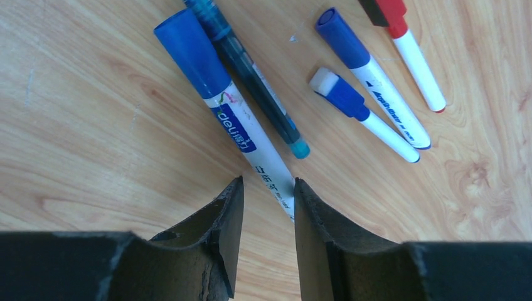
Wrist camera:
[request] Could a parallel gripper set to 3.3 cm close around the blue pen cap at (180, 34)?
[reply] yep
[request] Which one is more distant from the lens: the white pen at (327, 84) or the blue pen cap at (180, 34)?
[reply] the white pen
